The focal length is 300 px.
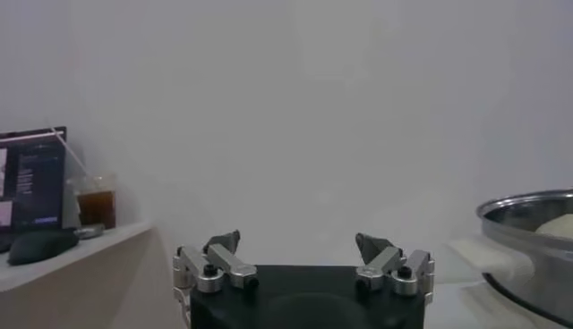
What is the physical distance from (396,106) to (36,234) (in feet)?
2.365

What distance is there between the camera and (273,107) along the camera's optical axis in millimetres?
684

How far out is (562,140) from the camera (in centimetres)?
61.7

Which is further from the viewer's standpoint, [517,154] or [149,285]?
[149,285]

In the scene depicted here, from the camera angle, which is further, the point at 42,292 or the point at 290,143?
the point at 42,292

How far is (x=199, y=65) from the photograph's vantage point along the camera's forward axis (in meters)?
0.700

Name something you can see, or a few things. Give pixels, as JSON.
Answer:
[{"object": "steamer", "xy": [527, 223]}]

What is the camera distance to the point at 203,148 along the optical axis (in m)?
0.704

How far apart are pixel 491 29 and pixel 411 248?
0.511 meters

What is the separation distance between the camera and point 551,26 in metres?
0.624

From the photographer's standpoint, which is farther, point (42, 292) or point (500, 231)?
point (42, 292)

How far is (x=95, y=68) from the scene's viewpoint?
0.728m

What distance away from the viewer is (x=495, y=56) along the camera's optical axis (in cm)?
63.6

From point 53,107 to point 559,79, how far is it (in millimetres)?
1178

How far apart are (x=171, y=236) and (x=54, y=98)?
1.518 ft

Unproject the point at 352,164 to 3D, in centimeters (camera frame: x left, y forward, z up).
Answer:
(-14.9, 67.0, 1.0)

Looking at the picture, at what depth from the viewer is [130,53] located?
71.7cm

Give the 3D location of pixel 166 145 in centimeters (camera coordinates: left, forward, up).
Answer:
(29.2, 71.3, 5.8)
